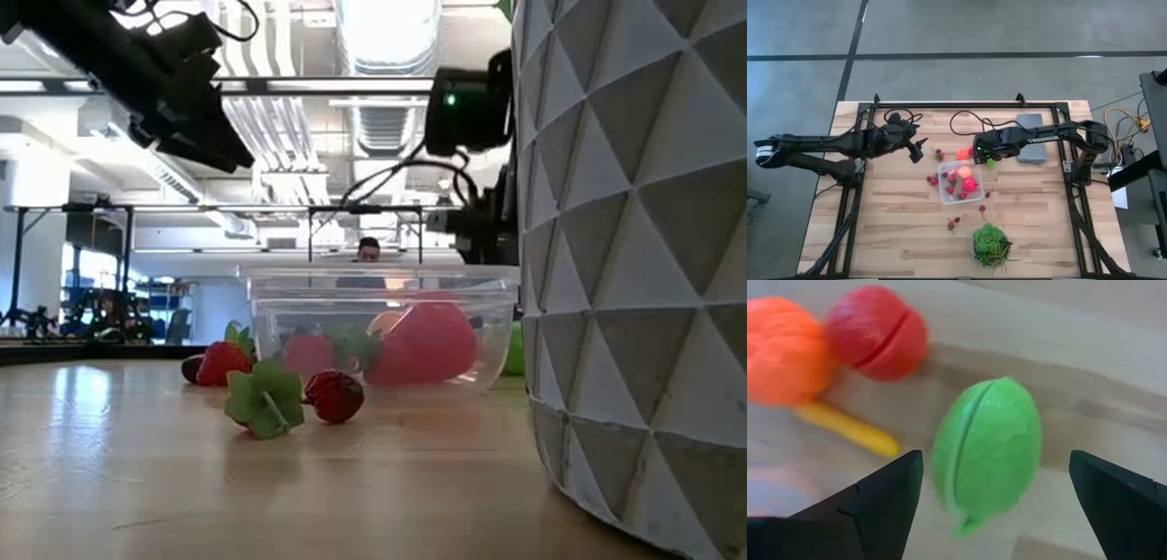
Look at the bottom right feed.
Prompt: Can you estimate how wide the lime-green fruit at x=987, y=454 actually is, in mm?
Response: ~54 millimetres

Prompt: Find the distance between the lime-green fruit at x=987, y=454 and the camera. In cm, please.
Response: ~10.7 centimetres

